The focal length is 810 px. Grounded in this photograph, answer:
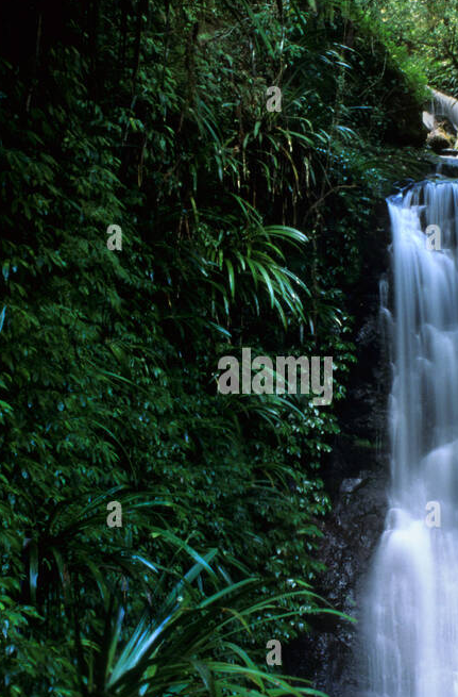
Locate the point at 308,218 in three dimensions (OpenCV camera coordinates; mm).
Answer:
(581, -918, 5900)

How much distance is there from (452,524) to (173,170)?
3163 millimetres

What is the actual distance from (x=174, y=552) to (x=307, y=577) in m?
1.80

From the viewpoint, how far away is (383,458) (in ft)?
19.3

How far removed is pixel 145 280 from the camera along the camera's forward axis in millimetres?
4056

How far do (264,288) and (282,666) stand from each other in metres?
2.45

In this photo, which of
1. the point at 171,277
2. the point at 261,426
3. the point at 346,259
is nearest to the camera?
the point at 171,277

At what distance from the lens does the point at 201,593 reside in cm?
362

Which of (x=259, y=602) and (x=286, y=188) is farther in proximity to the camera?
(x=286, y=188)

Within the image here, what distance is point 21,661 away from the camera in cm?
235

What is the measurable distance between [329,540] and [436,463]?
1020mm

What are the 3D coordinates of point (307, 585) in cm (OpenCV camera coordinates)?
(50, 150, 495)

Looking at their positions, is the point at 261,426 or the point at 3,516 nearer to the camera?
the point at 3,516

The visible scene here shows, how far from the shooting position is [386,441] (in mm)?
5953

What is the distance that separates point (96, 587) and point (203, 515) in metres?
1.11

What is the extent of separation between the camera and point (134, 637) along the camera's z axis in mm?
2804

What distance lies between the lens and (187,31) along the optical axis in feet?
15.0

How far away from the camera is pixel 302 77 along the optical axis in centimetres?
604

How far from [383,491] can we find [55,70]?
12.0ft

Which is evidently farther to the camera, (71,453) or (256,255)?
(256,255)

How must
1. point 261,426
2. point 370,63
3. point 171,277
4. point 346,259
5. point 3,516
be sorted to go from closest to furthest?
point 3,516 < point 171,277 < point 261,426 < point 346,259 < point 370,63

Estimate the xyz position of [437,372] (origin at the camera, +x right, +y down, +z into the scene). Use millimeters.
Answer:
(1633, 198, 6240)

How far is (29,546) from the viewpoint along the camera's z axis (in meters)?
2.79
